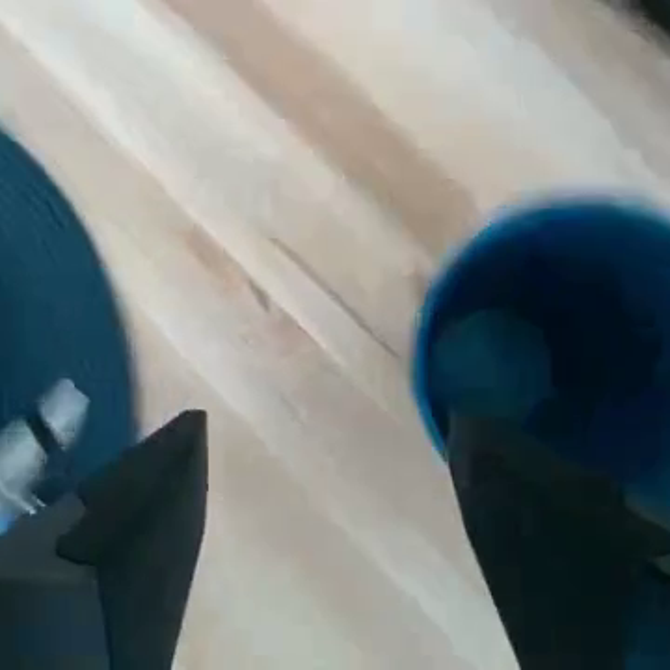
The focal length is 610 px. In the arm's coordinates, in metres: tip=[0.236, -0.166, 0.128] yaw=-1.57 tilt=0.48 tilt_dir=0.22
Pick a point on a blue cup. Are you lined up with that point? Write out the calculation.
Blue cup: pixel (590, 354)
Going straight down, the gripper lands at: (342, 420)
Error right in the image ≈ 0.089 m
Error up in the image ≈ 0.025 m
Image right, in the arm's axes = (cos(yaw), sin(yaw)) = (cos(-1.57), sin(-1.57)) = (0.001, -1.000)
Image up, in the arm's axes = (-sin(yaw), cos(yaw)) = (1.000, 0.001)
Move = error right × image right + error up × image up = 0.089 × (0.001, -1.000) + 0.025 × (1.000, 0.001) = (0.025, -0.089) m
New position = tip + move = (0.236, -0.166) + (0.025, -0.089) = (0.261, -0.255) m
Distance to move = √(0.025² + (-0.089)²) = 0.092 m
Lined up (within 0.02 m)? 0.092 ≥ 0.02, so no
